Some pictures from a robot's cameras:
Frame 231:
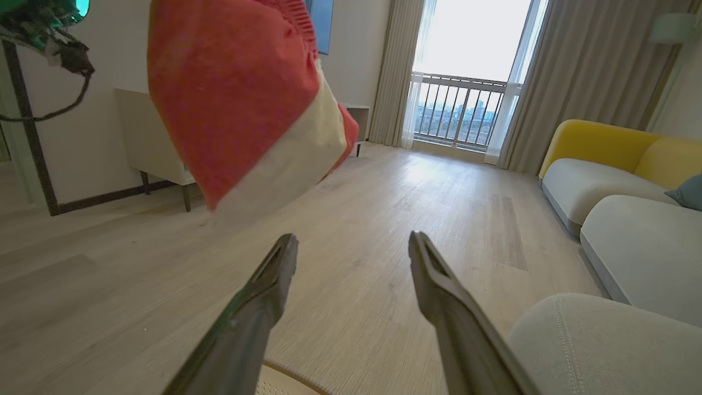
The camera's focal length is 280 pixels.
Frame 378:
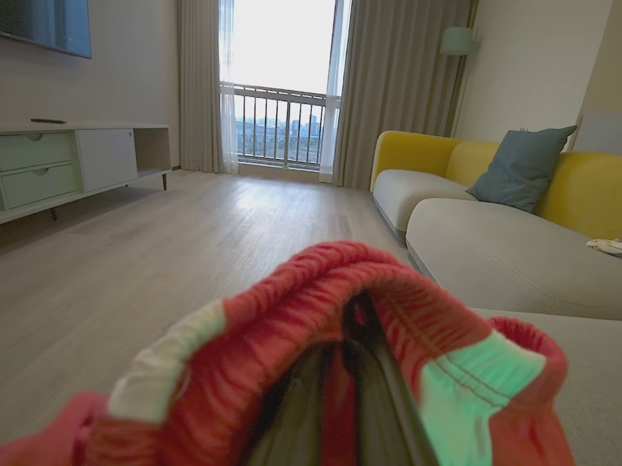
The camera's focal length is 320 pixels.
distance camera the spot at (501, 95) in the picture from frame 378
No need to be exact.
Estimated at 247 cm.

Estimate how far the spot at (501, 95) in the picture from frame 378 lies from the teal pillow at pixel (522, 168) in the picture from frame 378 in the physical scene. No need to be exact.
Best guess: 139 cm.

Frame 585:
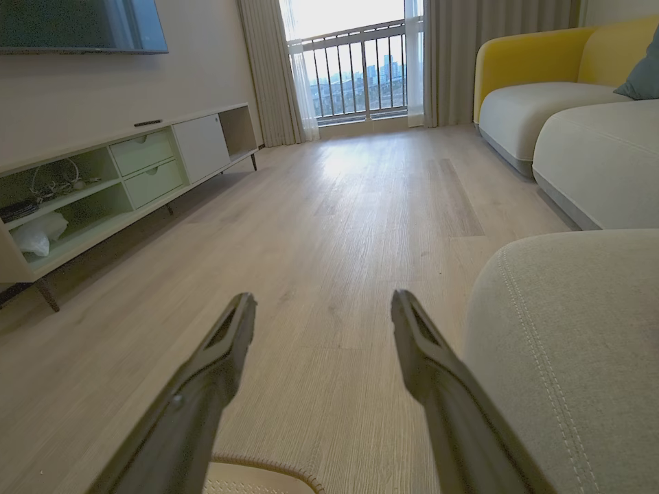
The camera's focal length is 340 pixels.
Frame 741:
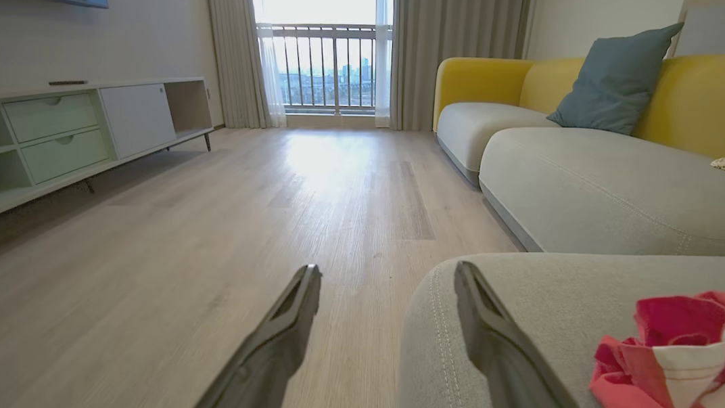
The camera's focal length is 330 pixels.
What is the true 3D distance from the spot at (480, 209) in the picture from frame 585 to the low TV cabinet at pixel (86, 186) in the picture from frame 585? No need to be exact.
Roughly 159 cm.

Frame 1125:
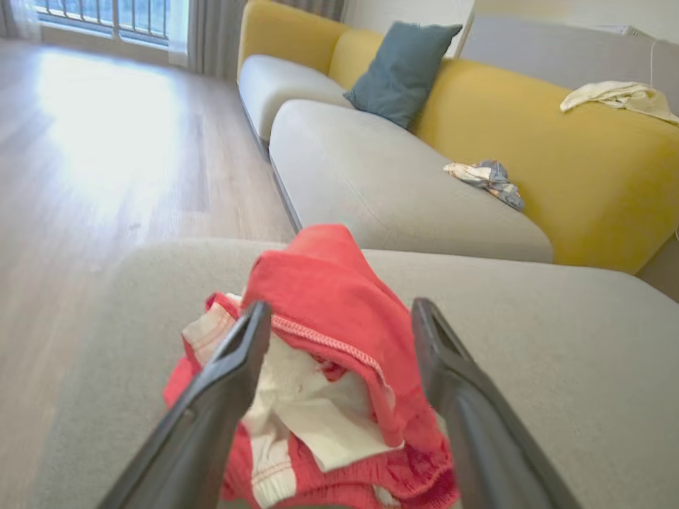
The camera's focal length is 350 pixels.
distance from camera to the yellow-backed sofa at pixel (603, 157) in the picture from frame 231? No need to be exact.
Approximately 217 cm.

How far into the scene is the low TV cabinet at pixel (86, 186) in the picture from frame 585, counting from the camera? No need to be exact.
Roughly 131 cm from the viewpoint.

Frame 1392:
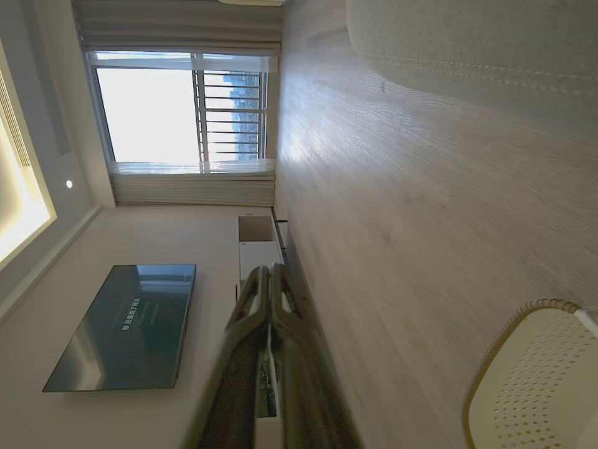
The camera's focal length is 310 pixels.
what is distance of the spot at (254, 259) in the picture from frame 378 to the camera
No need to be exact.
Maybe 152 cm.

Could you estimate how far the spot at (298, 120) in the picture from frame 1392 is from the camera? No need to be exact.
Roughly 239 cm.

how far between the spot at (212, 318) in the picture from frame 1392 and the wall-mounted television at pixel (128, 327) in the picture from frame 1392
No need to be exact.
I'd say 54 cm.

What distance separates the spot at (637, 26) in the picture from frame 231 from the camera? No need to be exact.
247 cm.

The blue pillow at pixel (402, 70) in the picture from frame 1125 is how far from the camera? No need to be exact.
That's 147 cm.

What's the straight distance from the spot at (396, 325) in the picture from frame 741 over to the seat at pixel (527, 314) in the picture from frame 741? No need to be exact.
About 54 cm, straight-line.

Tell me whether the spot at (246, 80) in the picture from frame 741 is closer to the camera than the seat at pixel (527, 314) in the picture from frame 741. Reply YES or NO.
NO.

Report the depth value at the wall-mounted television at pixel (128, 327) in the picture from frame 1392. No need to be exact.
The wall-mounted television at pixel (128, 327) in the picture from frame 1392 sits about 193 cm away.

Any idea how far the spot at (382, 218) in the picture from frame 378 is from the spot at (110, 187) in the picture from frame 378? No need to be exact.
I get 173 cm.

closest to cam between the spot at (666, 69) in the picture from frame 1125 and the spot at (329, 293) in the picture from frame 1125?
The spot at (329, 293) in the picture from frame 1125 is nearer.

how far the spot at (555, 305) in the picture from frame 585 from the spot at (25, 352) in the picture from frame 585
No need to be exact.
approx 136 cm

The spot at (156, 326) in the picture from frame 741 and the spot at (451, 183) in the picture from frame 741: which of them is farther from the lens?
The spot at (451, 183) in the picture from frame 741 is further away.

